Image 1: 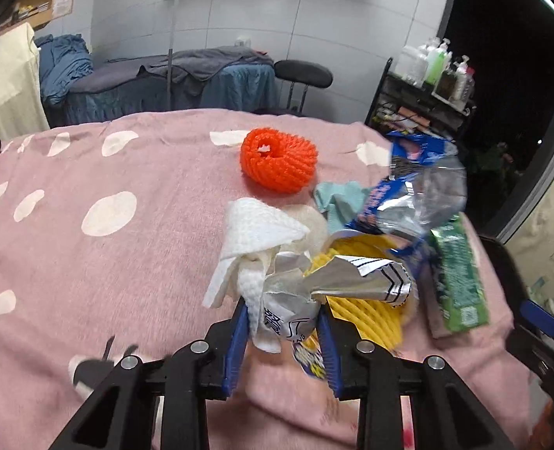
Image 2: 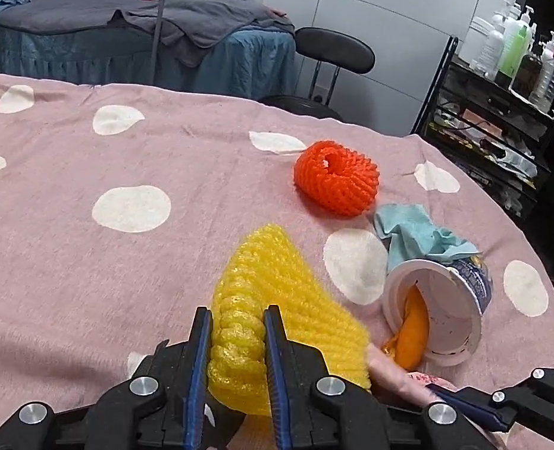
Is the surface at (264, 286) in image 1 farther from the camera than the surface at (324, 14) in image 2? nope
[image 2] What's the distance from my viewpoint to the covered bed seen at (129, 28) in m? 0.850 metres
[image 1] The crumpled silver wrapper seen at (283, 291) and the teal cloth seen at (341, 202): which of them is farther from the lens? the teal cloth
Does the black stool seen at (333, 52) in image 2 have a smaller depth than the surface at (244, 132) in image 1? nope
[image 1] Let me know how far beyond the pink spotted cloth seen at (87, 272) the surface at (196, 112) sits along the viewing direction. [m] 0.217 metres
